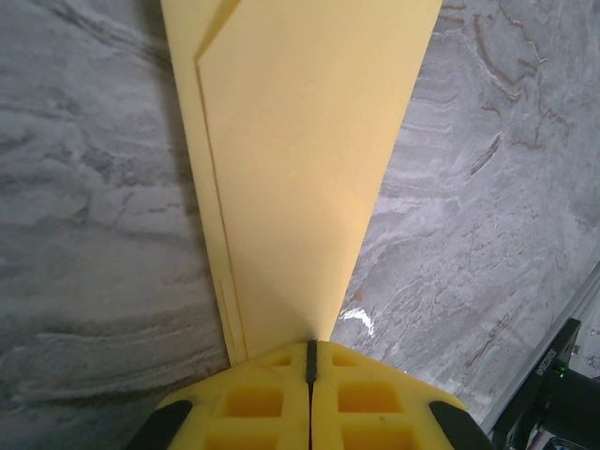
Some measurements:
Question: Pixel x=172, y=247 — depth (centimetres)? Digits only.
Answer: 6.2

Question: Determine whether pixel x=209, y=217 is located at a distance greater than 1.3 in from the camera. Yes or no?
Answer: yes

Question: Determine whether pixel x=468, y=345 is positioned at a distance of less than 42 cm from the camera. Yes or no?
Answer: yes

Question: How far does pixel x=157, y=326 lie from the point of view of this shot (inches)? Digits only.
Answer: 2.5

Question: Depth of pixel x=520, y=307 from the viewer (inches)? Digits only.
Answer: 9.4

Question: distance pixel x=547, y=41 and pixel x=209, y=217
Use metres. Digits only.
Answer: 0.161

